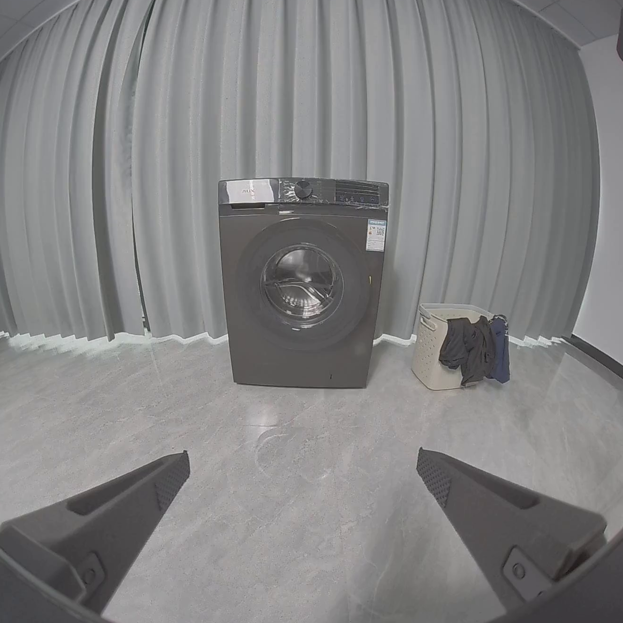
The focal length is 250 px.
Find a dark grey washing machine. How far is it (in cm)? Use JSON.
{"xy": [299, 243], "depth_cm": 81.1}
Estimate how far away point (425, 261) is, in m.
1.350
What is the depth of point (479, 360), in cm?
90.1
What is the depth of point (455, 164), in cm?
106.0
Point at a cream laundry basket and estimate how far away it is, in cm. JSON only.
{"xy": [428, 369], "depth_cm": 102.9}
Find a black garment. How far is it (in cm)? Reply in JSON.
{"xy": [469, 346], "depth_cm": 87.5}
